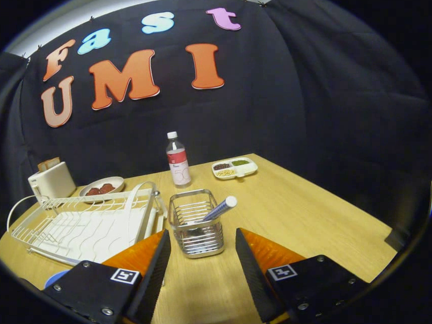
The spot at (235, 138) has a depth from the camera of 30.9 inches.
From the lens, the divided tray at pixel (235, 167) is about 21.9 inches away.
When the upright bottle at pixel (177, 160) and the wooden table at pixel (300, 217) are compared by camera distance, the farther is the upright bottle.
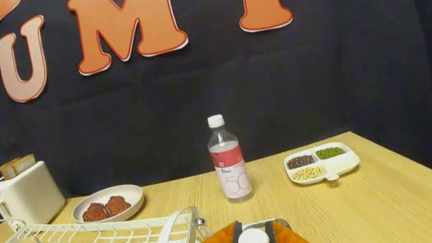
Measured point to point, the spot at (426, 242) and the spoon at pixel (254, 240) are 11.8 inches apart.
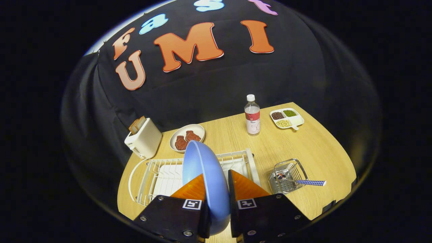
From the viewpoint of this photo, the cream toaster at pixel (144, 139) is 17.1 inches away.
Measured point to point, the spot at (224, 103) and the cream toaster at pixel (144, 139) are 19.2 inches apart.
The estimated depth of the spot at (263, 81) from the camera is 21.9 inches.
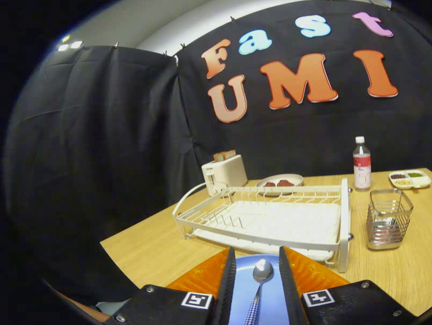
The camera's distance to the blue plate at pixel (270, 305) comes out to 6.2 inches.
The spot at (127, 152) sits 37.5 inches from the camera.
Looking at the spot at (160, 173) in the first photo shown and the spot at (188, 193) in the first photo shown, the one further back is the spot at (160, 173) in the first photo shown.
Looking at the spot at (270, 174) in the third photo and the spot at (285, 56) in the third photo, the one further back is the spot at (285, 56) in the third photo.
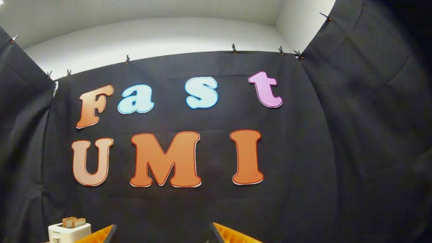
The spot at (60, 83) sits 40.5 inches from the camera.
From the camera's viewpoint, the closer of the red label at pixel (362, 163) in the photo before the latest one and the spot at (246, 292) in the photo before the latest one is the spot at (246, 292) in the photo before the latest one.
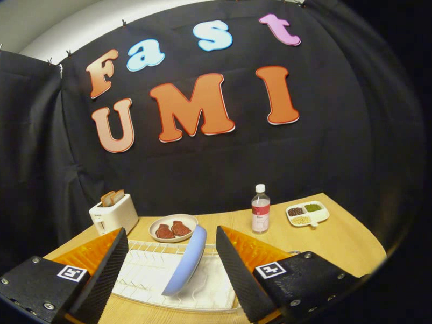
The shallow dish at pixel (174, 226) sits 24.6 inches from the camera.
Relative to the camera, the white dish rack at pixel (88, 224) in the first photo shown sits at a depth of 12.2 inches.
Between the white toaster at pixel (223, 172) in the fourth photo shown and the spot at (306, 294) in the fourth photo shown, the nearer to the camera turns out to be the spot at (306, 294) in the fourth photo shown.
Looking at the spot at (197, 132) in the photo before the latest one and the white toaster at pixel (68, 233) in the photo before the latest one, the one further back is the spot at (197, 132) in the photo before the latest one.
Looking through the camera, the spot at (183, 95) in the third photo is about 23.6 inches away.
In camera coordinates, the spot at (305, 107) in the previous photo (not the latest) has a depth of 42.1 inches.
